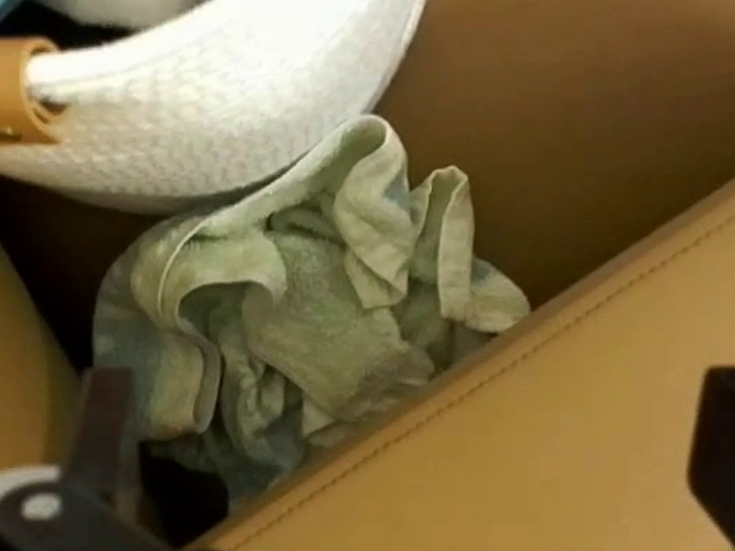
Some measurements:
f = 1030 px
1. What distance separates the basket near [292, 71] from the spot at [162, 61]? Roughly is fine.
65 mm.
